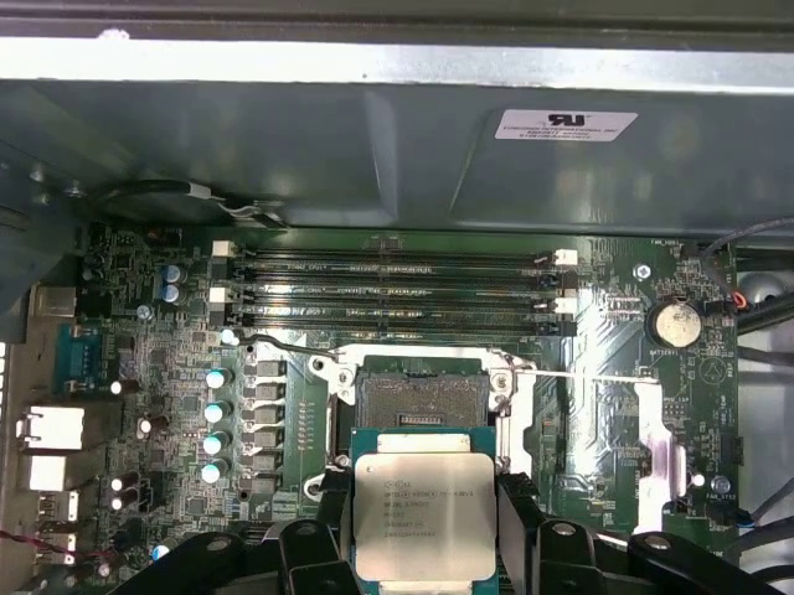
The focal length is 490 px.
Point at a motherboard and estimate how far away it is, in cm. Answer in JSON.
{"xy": [241, 347], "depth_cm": 22.7}
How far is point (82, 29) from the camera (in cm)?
8.0
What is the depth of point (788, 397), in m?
0.235
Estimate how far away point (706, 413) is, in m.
0.221
